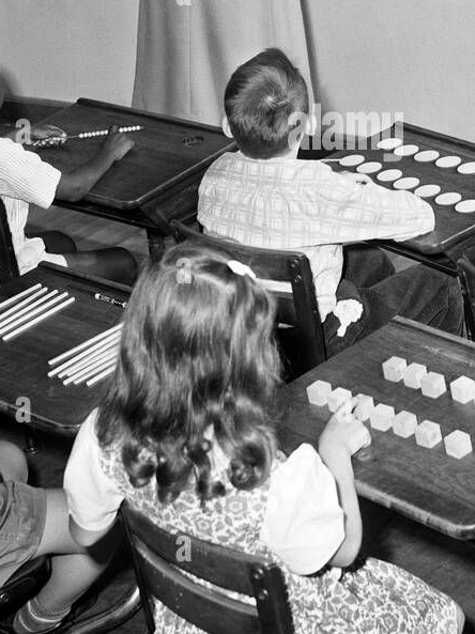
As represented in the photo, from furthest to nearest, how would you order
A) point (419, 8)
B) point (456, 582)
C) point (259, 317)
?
point (419, 8)
point (456, 582)
point (259, 317)

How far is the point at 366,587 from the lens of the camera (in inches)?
104

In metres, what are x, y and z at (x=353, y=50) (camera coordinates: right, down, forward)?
(0.38, -0.88, 5.66)

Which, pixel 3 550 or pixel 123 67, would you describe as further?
pixel 123 67

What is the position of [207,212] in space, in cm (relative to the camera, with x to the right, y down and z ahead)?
(-6, -22, 364)

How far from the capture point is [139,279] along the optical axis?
8.08ft

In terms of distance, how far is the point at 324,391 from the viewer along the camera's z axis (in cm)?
293

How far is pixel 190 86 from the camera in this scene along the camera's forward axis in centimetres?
514

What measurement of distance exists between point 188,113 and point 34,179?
142 cm

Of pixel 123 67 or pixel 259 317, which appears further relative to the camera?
pixel 123 67

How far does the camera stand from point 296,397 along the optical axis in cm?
295

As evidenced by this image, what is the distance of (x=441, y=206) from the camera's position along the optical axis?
366 cm

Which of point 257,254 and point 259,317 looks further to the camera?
point 257,254

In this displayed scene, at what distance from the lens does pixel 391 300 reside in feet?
14.0

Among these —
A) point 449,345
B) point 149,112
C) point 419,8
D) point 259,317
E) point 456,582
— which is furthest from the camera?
point 419,8

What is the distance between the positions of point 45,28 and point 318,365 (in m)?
3.63

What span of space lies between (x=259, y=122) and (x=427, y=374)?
2.62ft

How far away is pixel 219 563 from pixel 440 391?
67 cm

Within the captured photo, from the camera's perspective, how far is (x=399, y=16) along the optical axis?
5.51 metres

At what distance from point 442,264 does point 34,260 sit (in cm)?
104

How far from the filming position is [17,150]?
385 centimetres

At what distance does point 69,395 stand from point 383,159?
114 cm

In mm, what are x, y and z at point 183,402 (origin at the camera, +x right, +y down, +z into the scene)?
(-74, 117, 2408)
